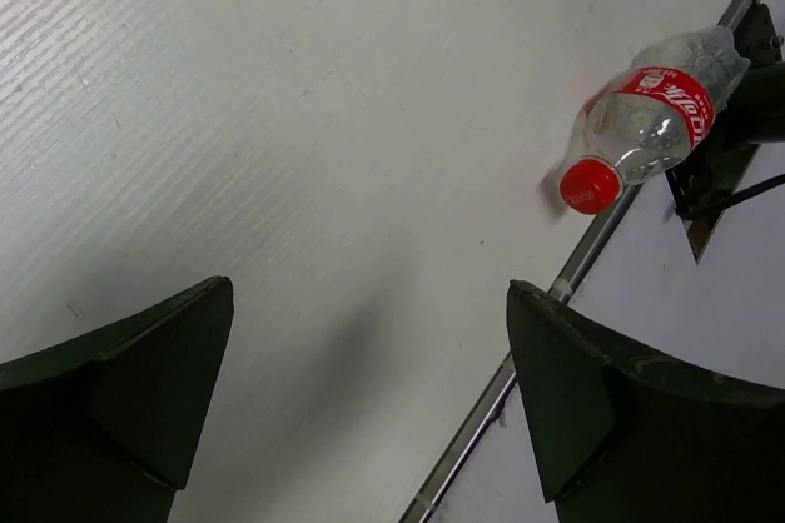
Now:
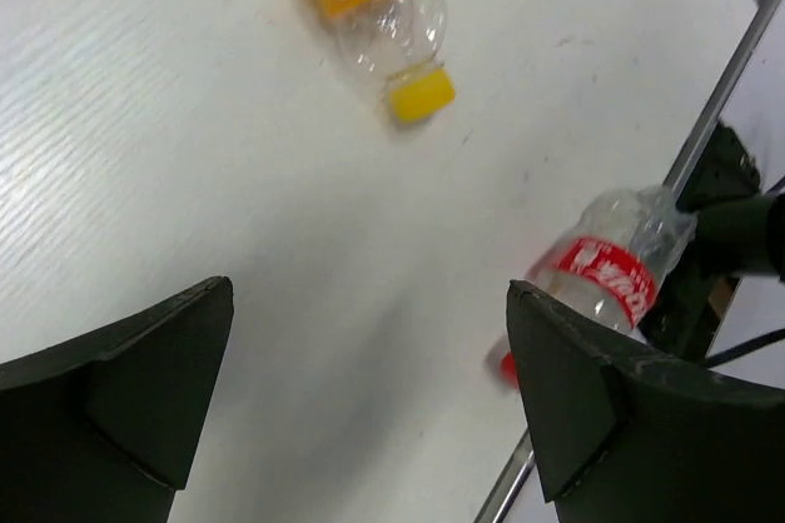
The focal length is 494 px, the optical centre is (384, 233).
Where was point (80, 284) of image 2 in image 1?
[177, 6]
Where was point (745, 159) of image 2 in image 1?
[774, 40]
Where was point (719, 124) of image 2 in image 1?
[754, 2]
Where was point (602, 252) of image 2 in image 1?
[668, 76]
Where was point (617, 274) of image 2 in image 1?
[684, 95]
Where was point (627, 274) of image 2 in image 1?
[692, 98]
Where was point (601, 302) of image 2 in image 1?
[668, 119]
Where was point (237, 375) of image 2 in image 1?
[324, 143]
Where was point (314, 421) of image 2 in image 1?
[392, 207]
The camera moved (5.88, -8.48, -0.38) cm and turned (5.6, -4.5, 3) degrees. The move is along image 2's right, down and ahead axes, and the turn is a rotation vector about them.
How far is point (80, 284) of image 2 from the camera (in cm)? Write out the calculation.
In image 1: (177, 6)
Lens distortion: small
Corrected for the turn = (177, 6) rotated by (-5.6, 4.5, -3) degrees = (218, 77)
Shift in y = 77 - 284 = -207 px
Pixels from centre = 77 - 233 = -156 px
Depth = (focal length * move down - pixels from centre * move ahead) / shift = (494 * (-8.48) - (-156) * (-0.38)) / (-207) = (-4189.12 - 59.28) / (-207) = -4248.4 / (-207) = 20.5 cm
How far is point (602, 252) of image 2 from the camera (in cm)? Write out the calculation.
In image 1: (668, 76)
Lens distortion: small
Corrected for the turn = (668, 76) rotated by (-5.6, 4.5, -3) degrees = (705, 106)
Shift in y = 106 - 252 = -146 px
Pixels from centre = 106 - 233 = -127 px
Depth = (focal length * move down - pixels from centre * move ahead) / shift = (494 * (-8.48) - (-127) * (-0.38)) / (-146) = (-4189.12 - 48.26) / (-146) = -4237.38 / (-146) = 29.0 cm
